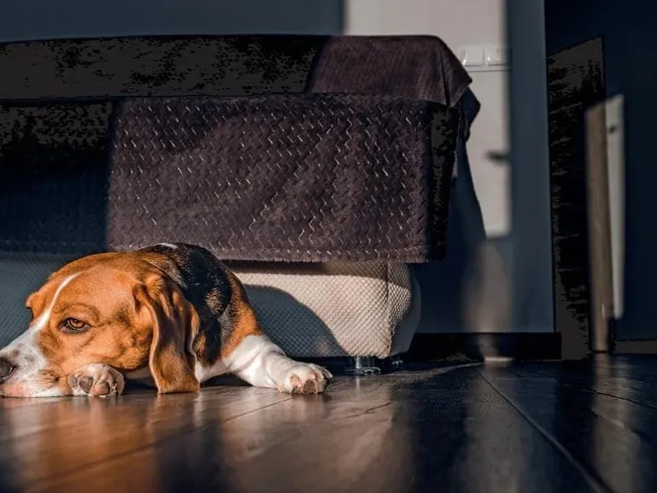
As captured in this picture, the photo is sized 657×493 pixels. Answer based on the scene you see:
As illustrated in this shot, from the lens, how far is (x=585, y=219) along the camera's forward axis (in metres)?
3.90

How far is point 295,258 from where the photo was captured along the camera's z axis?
7.36ft

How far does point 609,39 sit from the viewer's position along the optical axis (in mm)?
5230

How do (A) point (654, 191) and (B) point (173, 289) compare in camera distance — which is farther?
(A) point (654, 191)

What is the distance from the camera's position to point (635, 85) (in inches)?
208

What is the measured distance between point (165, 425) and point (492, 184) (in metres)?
2.95

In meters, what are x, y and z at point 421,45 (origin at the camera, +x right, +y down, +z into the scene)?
(0.37, -0.80, 3.68)

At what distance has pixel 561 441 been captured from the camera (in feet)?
3.08

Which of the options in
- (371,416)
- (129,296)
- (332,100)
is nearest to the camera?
(371,416)

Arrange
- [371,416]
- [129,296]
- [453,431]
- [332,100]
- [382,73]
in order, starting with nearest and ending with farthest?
[453,431] → [371,416] → [129,296] → [332,100] → [382,73]

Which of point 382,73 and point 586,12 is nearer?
point 382,73

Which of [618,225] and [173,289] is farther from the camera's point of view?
[618,225]

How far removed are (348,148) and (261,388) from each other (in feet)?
2.38

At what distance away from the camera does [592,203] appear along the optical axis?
4765mm

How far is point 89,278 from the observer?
5.66ft

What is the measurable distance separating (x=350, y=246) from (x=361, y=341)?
0.28 m

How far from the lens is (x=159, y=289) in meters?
1.72

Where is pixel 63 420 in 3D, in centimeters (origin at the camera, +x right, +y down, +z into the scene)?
(-35, 23, 122)

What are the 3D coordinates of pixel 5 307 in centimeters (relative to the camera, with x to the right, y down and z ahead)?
(-87, 17, 249)

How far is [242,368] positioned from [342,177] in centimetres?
60

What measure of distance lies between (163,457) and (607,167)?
4347mm

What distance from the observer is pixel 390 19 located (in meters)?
4.18

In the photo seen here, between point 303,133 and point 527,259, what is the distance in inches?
72.8
